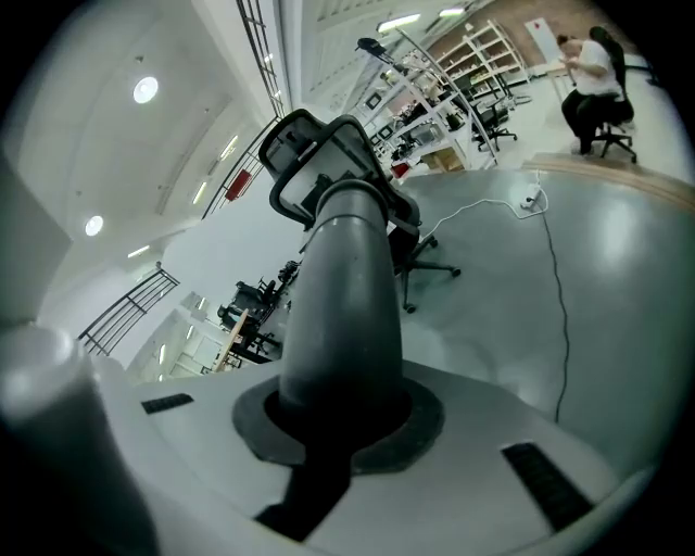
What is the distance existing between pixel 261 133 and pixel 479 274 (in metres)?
6.821

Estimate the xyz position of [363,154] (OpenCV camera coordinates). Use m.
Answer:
(0.091, -0.522, 0.645)

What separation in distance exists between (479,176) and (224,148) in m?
9.319

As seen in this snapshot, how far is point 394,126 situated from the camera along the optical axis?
5.685ft

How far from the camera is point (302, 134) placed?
492mm

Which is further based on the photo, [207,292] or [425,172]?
[207,292]

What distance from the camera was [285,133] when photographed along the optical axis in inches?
18.91

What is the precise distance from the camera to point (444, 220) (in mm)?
1337

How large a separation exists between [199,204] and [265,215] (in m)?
5.794

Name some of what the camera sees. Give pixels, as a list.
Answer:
- grey curved handle pipe [345, 292]

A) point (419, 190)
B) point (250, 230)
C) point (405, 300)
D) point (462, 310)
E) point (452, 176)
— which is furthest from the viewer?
point (250, 230)

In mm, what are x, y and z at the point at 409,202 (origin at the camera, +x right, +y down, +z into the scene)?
(353, -363, 797)

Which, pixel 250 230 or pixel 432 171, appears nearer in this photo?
pixel 432 171

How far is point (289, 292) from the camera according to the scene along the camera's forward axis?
3.889 m

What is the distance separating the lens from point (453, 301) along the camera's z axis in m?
0.890

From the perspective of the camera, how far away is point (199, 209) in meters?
6.335

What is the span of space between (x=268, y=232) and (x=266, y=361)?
3.224 m

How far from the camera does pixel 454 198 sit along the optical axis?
1.381 metres
